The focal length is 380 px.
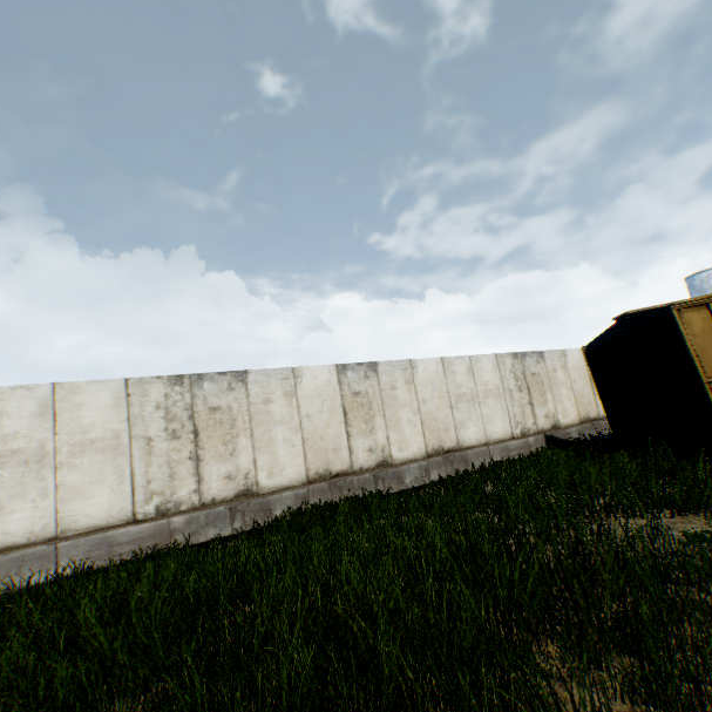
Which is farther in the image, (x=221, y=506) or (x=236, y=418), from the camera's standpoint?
(x=236, y=418)

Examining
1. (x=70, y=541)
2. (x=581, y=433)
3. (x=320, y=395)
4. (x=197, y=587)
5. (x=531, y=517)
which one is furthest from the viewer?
(x=581, y=433)

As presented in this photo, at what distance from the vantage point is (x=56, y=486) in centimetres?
709

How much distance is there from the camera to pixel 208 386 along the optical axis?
8.68 metres

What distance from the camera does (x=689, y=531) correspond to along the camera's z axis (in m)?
5.08

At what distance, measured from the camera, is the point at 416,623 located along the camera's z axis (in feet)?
10.8

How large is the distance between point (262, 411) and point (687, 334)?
9.52m

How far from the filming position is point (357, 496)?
9.22 metres

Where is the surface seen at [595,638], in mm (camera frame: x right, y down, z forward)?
(2080, 2462, 3194)

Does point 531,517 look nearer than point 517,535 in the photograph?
No

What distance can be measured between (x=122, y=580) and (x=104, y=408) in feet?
11.7

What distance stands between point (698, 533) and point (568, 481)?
2.98m

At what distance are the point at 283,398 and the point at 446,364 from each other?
17.8ft

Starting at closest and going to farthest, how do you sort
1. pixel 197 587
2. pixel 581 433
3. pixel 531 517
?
pixel 197 587
pixel 531 517
pixel 581 433

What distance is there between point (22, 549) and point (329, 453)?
6.10 meters

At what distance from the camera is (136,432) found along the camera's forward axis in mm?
7861

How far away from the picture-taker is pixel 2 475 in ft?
22.3

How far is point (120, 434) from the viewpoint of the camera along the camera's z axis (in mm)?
7725

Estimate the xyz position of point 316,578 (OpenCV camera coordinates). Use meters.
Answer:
(-0.45, 2.52, 4.17)

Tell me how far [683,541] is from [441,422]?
6.93 meters

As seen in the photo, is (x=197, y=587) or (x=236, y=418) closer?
(x=197, y=587)

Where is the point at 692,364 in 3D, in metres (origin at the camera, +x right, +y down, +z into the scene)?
(6.96, 0.19, 7.72)

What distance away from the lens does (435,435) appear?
11178 mm
